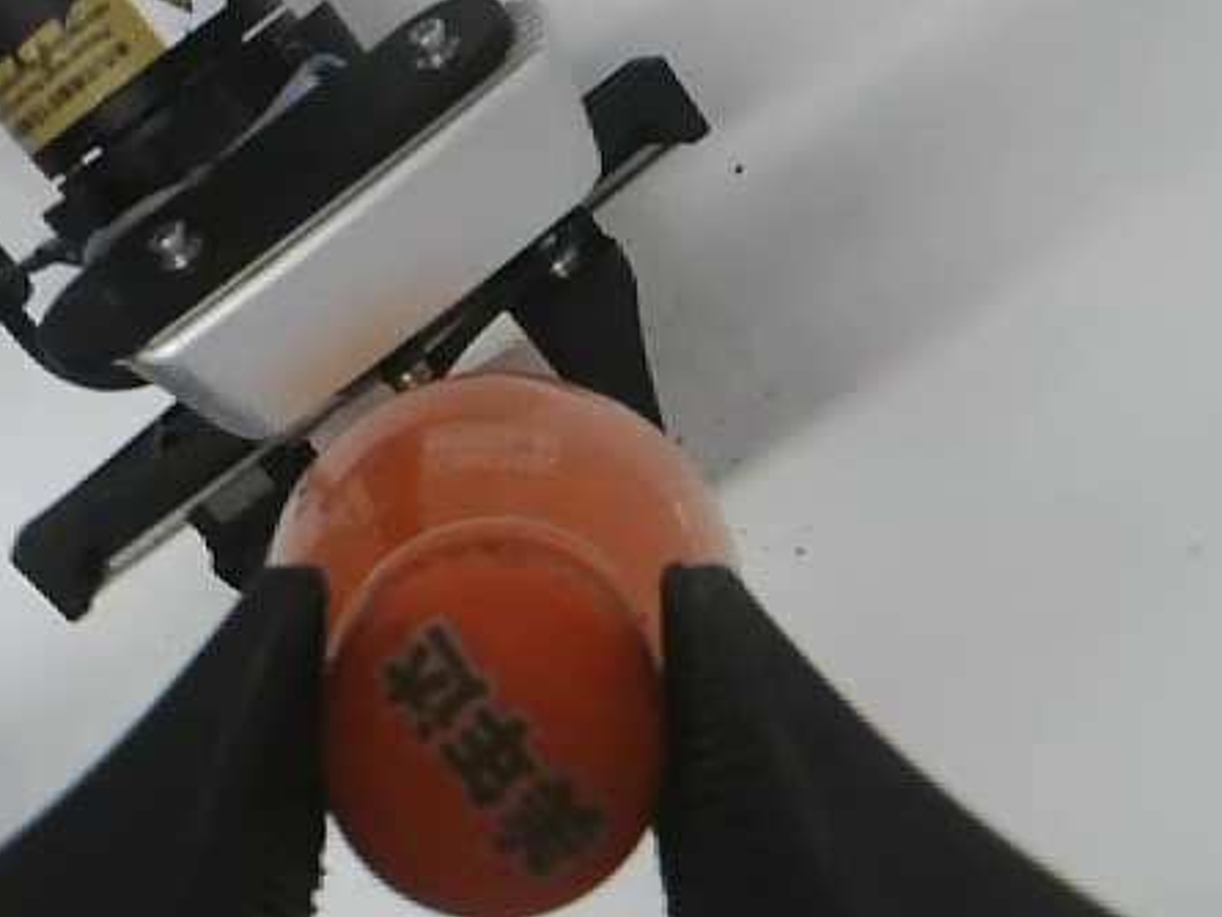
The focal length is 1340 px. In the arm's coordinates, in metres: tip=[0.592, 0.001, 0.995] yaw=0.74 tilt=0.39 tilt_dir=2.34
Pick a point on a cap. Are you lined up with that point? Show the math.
Cap: pixel (498, 770)
Going straight down, the gripper lands at: (498, 670)
Offset right in the picture ≈ -0.001 m
Offset up in the picture ≈ -0.004 m
Picture right, in the arm's axes = (cos(yaw), sin(yaw)) = (cos(0.74), sin(0.74)) = (0.738, 0.674)
Picture up, in the arm's axes = (-sin(yaw), cos(yaw)) = (-0.674, 0.738)
Move = offset right * picture right + offset up * picture up = -0.001 * (0.738, 0.674) + (-0.004) * (-0.674, 0.738) = (0.002, -0.004) m
Target = tip + move = (0.592, 0.001) + (0.002, -0.004) = (0.594, -0.003) m
Length of the move = sqrt(0.002^2 + (-0.004)^2) = 0.004 m
Lined up (within 0.02 m)? 0.004 < 0.02, so yes
